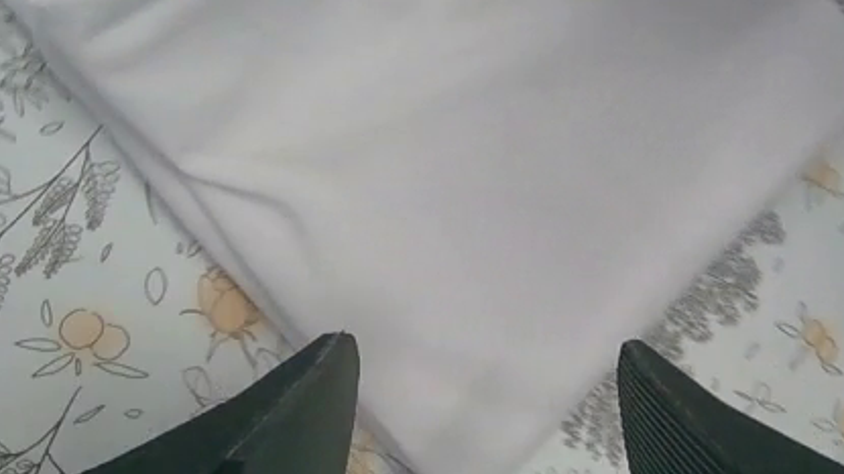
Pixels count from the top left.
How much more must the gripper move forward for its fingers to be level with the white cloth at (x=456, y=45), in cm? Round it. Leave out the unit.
13

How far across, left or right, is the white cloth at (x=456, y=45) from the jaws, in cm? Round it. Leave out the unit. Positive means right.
-1

